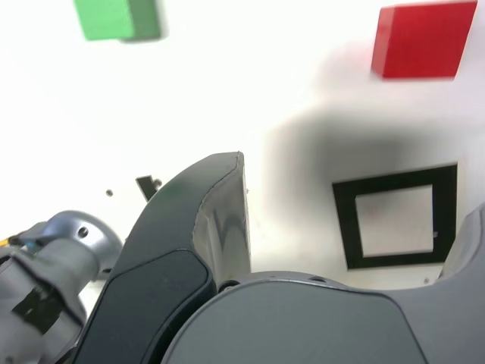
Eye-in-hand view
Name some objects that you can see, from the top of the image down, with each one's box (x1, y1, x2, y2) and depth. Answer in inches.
- green block: [74, 0, 161, 40]; 7.8 in
- red block: [371, 1, 477, 78]; 6.5 in

